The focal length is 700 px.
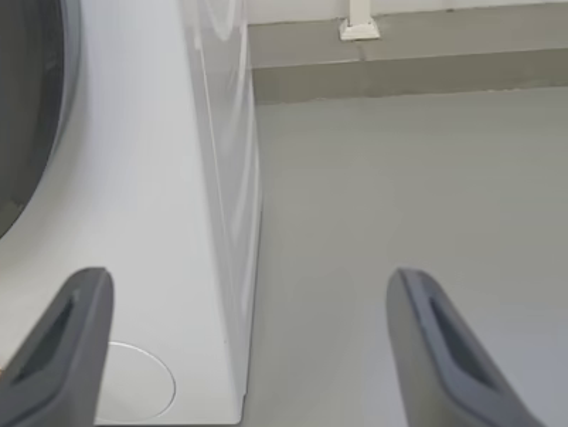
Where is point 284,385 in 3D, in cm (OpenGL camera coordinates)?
(-0.1, -16.7, -68.5)

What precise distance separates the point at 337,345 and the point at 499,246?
251mm

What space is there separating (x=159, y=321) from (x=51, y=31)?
0.841 ft

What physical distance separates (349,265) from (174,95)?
1.450 ft

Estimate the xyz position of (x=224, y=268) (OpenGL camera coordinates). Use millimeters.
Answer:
(-48, -45, -557)

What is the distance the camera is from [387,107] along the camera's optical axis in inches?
46.27

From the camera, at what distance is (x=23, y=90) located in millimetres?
400

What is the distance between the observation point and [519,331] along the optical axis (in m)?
0.73

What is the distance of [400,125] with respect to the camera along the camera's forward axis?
3.675 feet

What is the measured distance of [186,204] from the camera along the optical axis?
0.49 m

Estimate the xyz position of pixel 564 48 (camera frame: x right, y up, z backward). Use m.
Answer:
(0.468, 0.275, -1.183)

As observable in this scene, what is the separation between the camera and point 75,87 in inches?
16.90

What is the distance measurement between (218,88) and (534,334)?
0.41 metres

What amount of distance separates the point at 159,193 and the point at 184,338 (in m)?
0.14

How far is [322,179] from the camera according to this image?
1005mm

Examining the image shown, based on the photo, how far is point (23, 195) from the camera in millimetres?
440

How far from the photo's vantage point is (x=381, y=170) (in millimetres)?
1013

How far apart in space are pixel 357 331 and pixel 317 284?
85 millimetres
